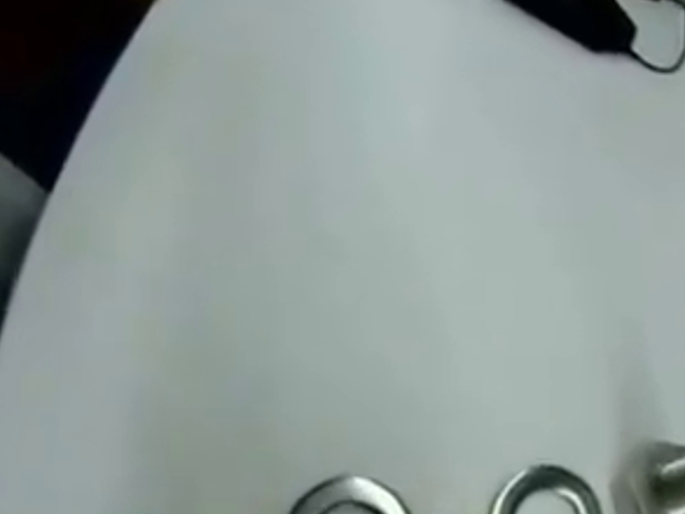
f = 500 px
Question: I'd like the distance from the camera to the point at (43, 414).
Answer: 13 centimetres

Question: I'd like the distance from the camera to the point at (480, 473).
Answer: 13 centimetres

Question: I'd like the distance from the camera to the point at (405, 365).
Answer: 15 centimetres

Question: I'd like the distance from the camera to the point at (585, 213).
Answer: 18 centimetres

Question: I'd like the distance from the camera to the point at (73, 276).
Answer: 17 centimetres

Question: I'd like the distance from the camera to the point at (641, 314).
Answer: 16 centimetres

